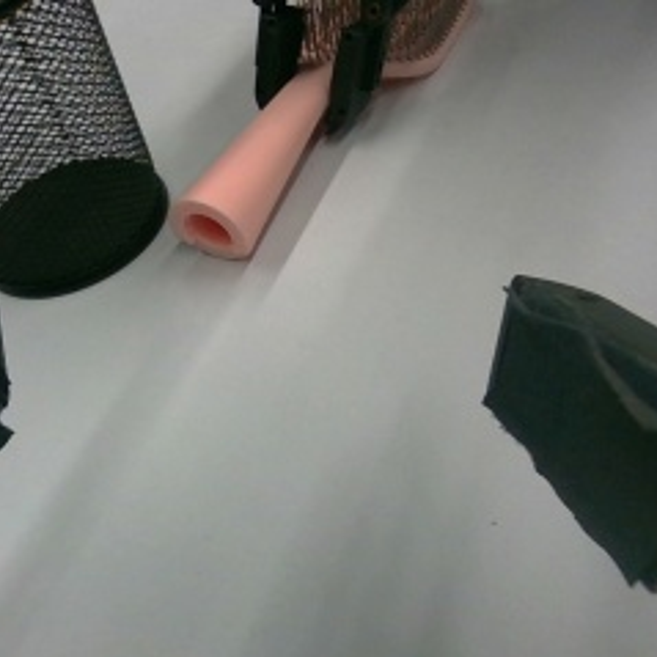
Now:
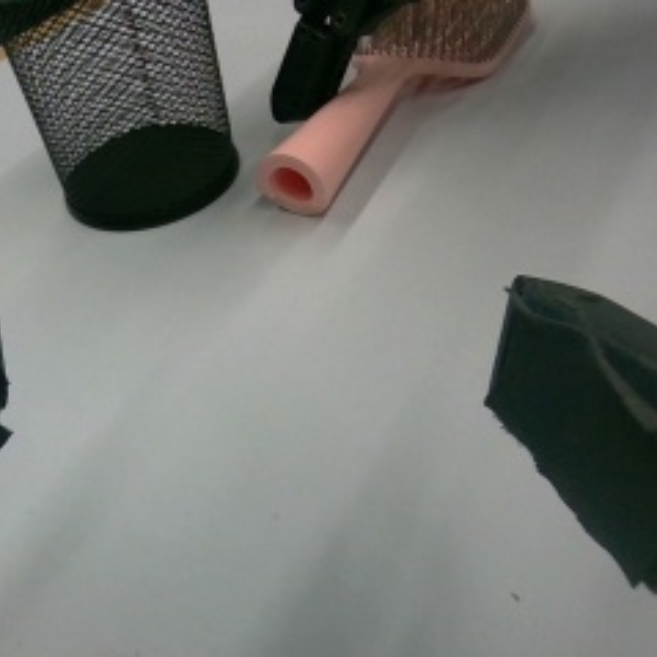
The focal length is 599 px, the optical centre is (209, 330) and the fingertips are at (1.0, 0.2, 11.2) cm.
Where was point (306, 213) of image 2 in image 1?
[231, 256]
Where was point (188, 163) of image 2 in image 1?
[109, 207]
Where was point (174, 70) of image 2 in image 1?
[79, 98]
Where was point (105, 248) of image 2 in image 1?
[29, 317]
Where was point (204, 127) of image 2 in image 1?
[124, 159]
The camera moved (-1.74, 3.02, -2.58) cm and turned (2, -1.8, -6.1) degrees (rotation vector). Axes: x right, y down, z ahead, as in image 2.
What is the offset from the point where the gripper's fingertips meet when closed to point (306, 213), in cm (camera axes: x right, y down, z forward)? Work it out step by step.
In image 1: (231, 256)
Lens distortion: small
Corrected for the turn = (231, 256) rotated by (-2, 1.8, 6.1) degrees = (256, 281)
Shift in y = 281 - 213 = 68 px
Pixels from centre = 281 - 330 = -49 px
Depth = (focal length * move down - pixels from centre * move ahead) / shift = (599 * 3.02 - (-49) * (-2.58)) / 68 = (1808.98 - 126.42) / 68 = 1682.56 / 68 = 24.7 cm
Right of the camera = (x - centre x) * depth / focal length = (306 - 209) * 24.7 / 599 = 4.0 cm
Down from the camera = (y - centre y) * depth / focal length = (213 - 330) * 24.7 / 599 = -4.8 cm
From the fingertips = (right, down, depth) - fingertips = (4.0, -4.8, 24.7) - (1.0, 0.2, 11.2) = (3.0, -5.0, 13.5) cm
Between the fingers? no
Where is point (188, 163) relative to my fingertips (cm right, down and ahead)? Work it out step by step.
In image 1: (109, 207)
Lens distortion: small
Corrected for the turn = (109, 207) rotated by (-2, 1.8, 6.1) degrees = (141, 220)
Shift in y = 220 - 163 = 57 px
Pixels from centre = 220 - 330 = -110 px
Depth = (focal length * move down - pixels from centre * move ahead) / shift = (599 * 3.02 - (-110) * (-2.58)) / 57 = (1808.98 - 283.8) / 57 = 1525.18 / 57 = 26.8 cm
Right of the camera = (x - centre x) * depth / focal length = (188 - 209) * 26.8 / 599 = -0.9 cm
Down from the camera = (y - centre y) * depth / focal length = (163 - 330) * 26.8 / 599 = -7.5 cm
From the fingertips = (right, down, depth) - fingertips = (-0.9, -7.5, 26.8) - (1.0, 0.2, 11.2) = (-1.9, -7.7, 15.6) cm
Between the fingers? no
